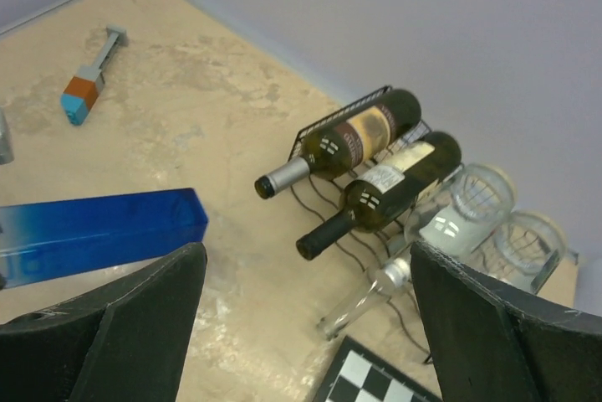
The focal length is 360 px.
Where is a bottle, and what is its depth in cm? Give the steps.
Location: (346, 141)
Edges: (325, 124), (349, 169)
Apparent size = √((349 - 325)² + (169 - 124)²) = 51 px
Physical size ≈ 6.8 cm
Depth = focal length × physical size / apparent size = 360 × 6.8 / 51 = 48.0 cm
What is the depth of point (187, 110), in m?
0.643
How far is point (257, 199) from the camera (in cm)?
60.2
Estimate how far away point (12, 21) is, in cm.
65.2
